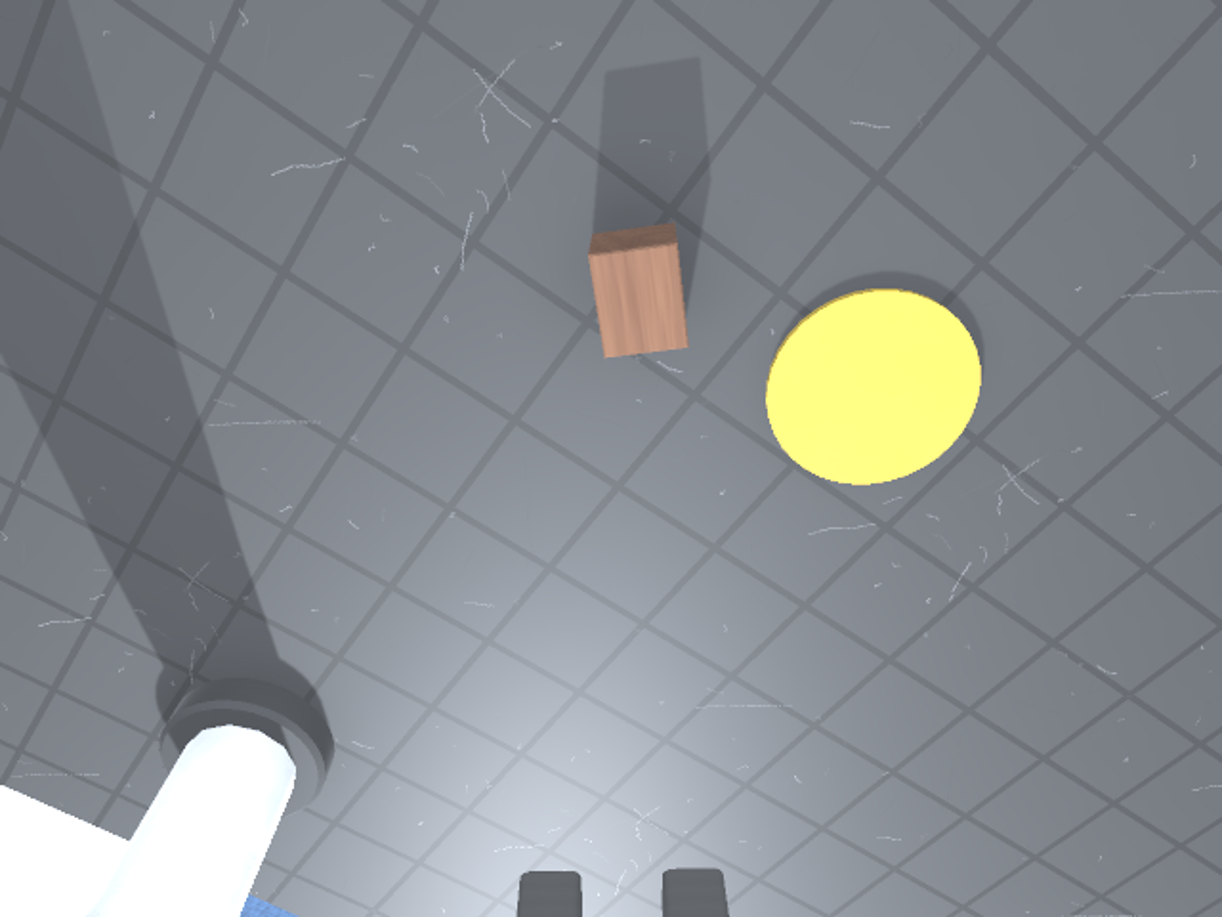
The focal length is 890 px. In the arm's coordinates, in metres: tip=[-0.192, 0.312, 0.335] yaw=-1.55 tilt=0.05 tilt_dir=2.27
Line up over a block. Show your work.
Block: pixel (638, 289)
Going straight down, the gripper lands at: (634, 299)
Error right in the picture ≈ 0.001 m
Error up in the picture ≈ 0.004 m
Picture right, in the arm's axes = (cos(yaw), sin(yaw)) = (cos(-1.55), sin(-1.55)) = (0.021, -1.000)
Picture up, in the arm's axes = (-sin(yaw), cos(yaw)) = (1.000, 0.021)
Move = error right × picture right + error up × picture up = 0.001 × (0.021, -1.000) + 0.004 × (1.000, 0.021) = (0.004, -0.001) m
New position = tip + move = (-0.192, 0.312) + (0.004, -0.001) = (-0.188, 0.311) m
Distance to move = √(0.004² + (-0.001)²) = 0.004 m
Lined up before moving (within 0.02 m)? 0.004 < 0.02, so yes
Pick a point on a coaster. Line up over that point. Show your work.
Coaster: pixel (873, 386)
Going straight down, the gripper lands at: (634, 299)
Error right in the picture ≈ 0.102 m
Error up in the picture ≈ -0.049 m
Picture right, in the arm's axes = (cos(yaw), sin(yaw)) = (cos(-1.55), sin(-1.55)) = (0.021, -1.000)
Picture up, in the arm's axes = (-sin(yaw), cos(yaw)) = (1.000, 0.021)
Move = error right × picture right + error up × picture up = 0.102 × (0.021, -1.000) + (-0.049) × (1.000, 0.021) = (-0.047, -0.103) m
New position = tip + move = (-0.192, 0.312) + (-0.047, -0.103) = (-0.239, 0.209) m
Distance to move = √((-0.047)² + (-0.103)²) = 0.113 m
Lined up before moving (within 0.02 m)? 0.113 ≥ 0.02, so no
